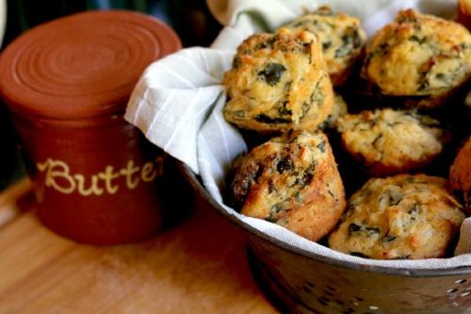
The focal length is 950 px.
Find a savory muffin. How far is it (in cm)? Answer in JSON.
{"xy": [398, 219], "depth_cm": 48.1}
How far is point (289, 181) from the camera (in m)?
0.49
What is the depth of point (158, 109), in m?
0.52
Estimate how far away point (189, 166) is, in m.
0.51
